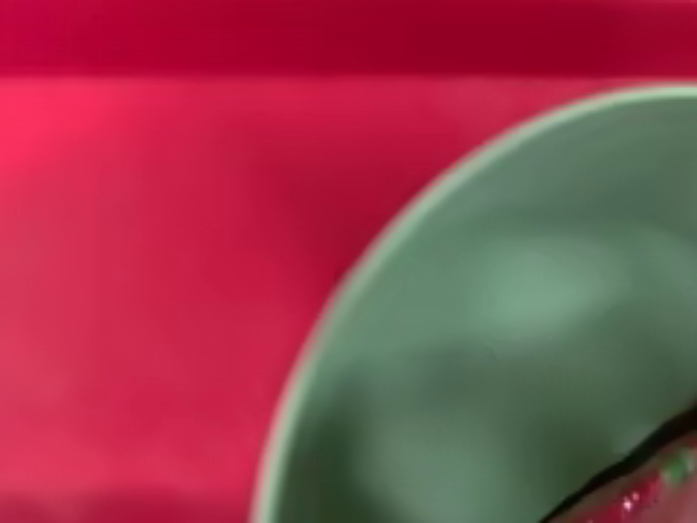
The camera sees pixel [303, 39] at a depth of 15 centimeters.
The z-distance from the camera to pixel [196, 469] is 15 centimeters.
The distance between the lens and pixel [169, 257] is 15 centimeters.
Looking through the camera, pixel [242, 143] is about 15 centimeters away.
